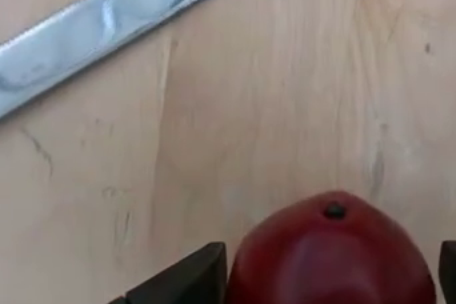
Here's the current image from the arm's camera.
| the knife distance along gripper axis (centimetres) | 2.2 |
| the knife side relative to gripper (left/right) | left |
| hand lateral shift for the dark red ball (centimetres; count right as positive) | -0.3 |
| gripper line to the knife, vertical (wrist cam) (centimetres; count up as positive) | 5.2 |
